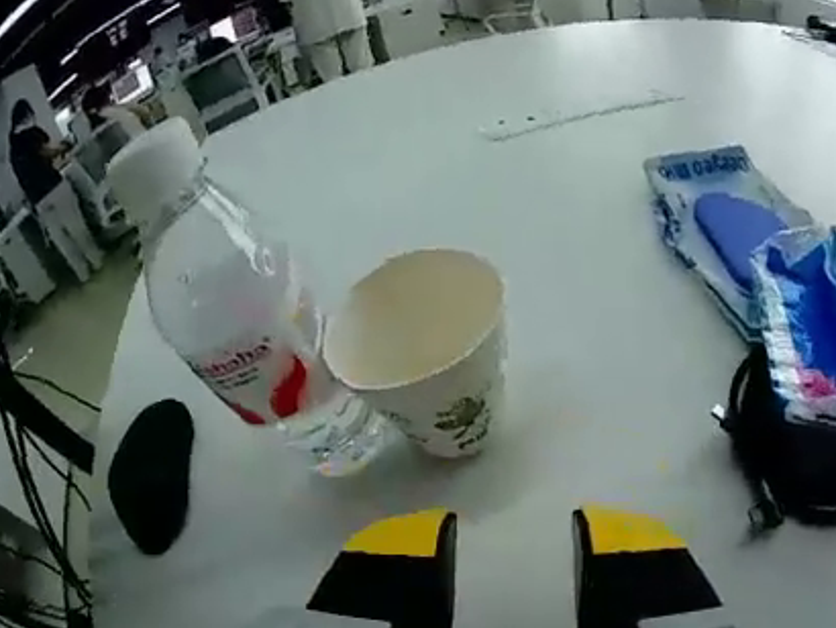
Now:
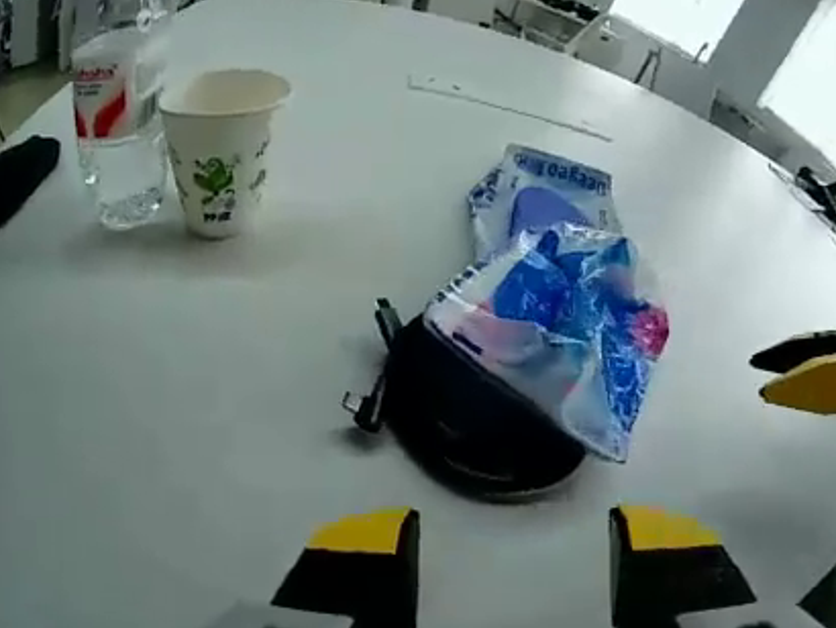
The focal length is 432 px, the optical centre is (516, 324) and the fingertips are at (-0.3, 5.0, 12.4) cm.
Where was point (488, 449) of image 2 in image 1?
out of view
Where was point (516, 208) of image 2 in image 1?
[706, 228]
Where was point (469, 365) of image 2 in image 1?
out of view
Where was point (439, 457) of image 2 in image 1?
[807, 508]
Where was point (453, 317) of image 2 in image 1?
[797, 396]
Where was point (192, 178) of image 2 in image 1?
[434, 427]
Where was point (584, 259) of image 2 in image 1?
[823, 266]
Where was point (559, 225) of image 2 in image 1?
[772, 238]
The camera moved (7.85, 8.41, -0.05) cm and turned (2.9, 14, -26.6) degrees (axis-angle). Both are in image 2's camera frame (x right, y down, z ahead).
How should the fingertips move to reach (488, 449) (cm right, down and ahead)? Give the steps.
In image 1: out of view, so can't triangulate
Depth ≈ 17.2 cm
Right of the camera ≈ -1.1 cm
Down from the camera ≈ 5.2 cm
Offset = (right, down, depth) − fingertips = (-1.1, 5.2, 17.2) − (-0.3, 5.0, 12.4) = (-0.8, 0.2, 4.8) cm
Between the fingers? no
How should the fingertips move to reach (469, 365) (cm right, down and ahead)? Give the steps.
In image 1: out of view, so can't triangulate
Depth ≈ 17.0 cm
Right of the camera = (x − centre x) × depth / focal length = (469 − 516) × 17.0 / 432 = -1.8 cm
Down from the camera = (y − centre y) × depth / focal length = (365 − 324) × 17.0 / 432 = 1.6 cm
Offset = (right, down, depth) − fingertips = (-1.8, 1.6, 17.0) − (-0.3, 5.0, 12.4) = (-1.5, -3.4, 4.6) cm
Between the fingers? no
